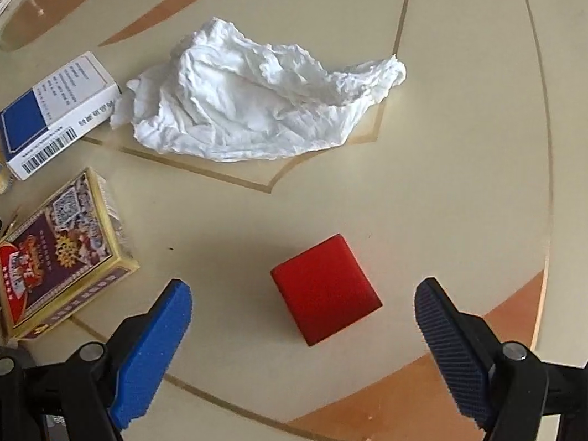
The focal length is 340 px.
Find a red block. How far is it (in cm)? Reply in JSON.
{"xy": [325, 290], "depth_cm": 11.0}
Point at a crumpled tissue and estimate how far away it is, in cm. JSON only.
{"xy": [250, 96], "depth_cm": 15.7}
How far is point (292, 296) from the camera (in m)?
0.110
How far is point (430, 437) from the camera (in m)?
0.109
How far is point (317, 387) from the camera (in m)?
0.124
